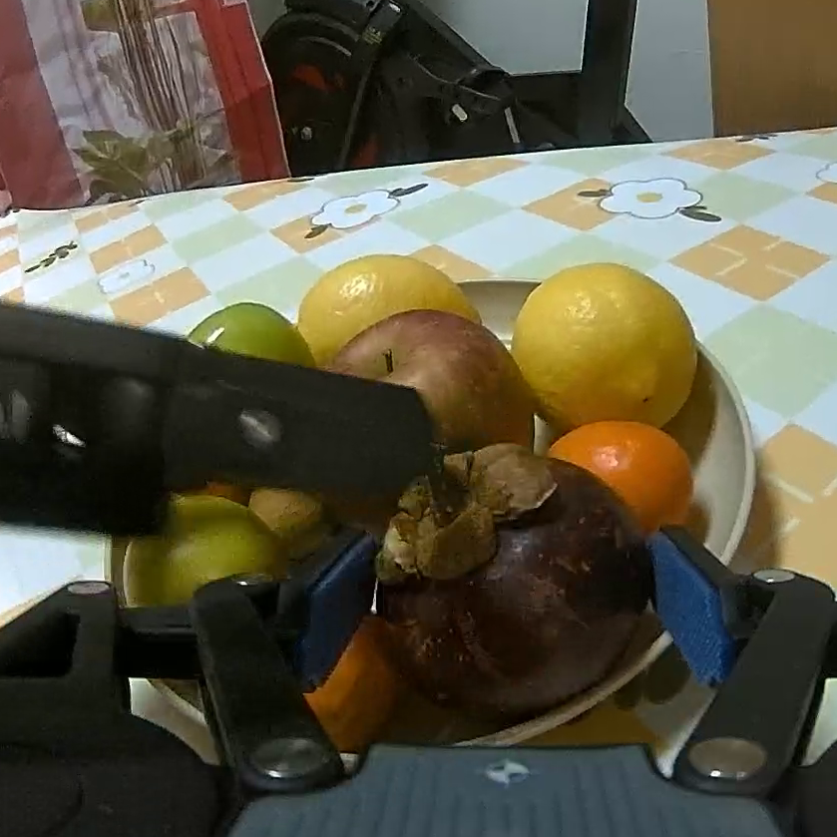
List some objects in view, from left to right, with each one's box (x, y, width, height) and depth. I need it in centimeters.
- beige round plate: [109, 279, 646, 466], 21.6 cm
- green lime: [125, 495, 162, 112], 17.2 cm
- green lime: [189, 302, 125, 64], 20.3 cm
- yellow lemon: [297, 254, 183, 111], 24.6 cm
- red apple: [327, 309, 207, 143], 18.5 cm
- yellow lemon: [512, 263, 186, 167], 20.5 cm
- orange tangerine: [549, 421, 145, 113], 18.4 cm

